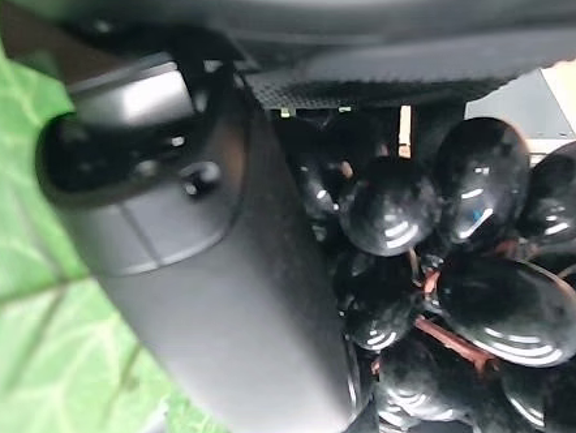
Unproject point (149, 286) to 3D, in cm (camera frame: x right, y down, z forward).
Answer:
(-2.2, 1.1, 6.5)

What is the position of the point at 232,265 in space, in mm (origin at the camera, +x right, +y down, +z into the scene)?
(-9, 8, 64)

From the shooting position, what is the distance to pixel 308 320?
0.253 feet

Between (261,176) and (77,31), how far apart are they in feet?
0.105

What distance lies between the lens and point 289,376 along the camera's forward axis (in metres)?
0.080

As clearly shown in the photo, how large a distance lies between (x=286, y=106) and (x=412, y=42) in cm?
3.6

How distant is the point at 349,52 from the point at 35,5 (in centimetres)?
4.3

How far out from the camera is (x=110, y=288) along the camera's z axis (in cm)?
6.6

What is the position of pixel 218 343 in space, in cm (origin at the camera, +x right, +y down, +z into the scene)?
(-1.3, 2.3, 7.3)

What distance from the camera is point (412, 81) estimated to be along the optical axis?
0.217 feet

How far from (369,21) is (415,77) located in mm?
16

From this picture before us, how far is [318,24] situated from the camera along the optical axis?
0.176ft

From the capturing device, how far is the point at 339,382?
0.089 metres

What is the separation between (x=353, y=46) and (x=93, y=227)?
4.5 centimetres

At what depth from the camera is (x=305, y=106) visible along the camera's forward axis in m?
0.084

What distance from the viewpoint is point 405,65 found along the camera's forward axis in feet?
0.195

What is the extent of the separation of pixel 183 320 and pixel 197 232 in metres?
0.019

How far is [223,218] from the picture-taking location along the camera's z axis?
59 millimetres
